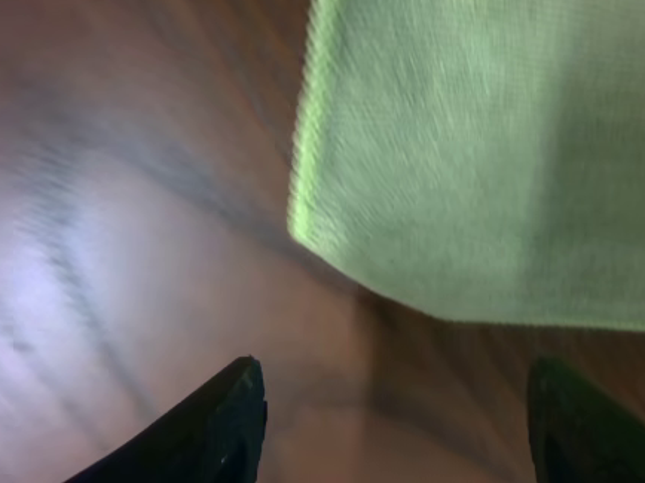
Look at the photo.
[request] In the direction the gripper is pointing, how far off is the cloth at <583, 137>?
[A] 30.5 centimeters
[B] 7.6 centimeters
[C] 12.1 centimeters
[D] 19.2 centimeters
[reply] B
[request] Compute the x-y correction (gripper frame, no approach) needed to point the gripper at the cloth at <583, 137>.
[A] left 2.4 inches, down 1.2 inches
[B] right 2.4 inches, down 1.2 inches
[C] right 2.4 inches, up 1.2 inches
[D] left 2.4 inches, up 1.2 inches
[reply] C
